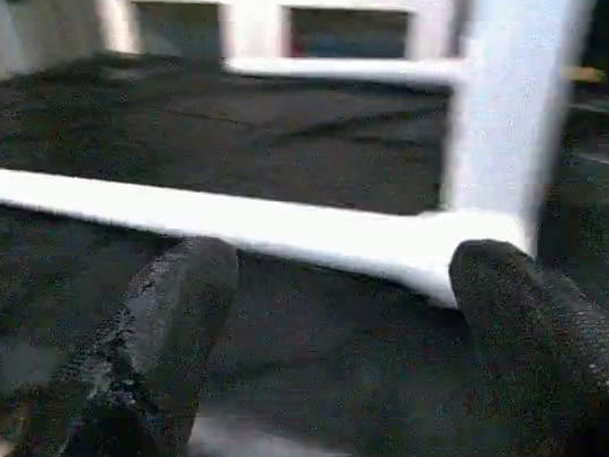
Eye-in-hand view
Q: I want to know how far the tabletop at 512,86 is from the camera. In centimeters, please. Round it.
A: Around 21 cm.
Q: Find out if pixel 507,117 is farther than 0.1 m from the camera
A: Yep.
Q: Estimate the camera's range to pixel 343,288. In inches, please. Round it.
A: Around 9 in.
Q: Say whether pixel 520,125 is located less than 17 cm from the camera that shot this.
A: Nope.
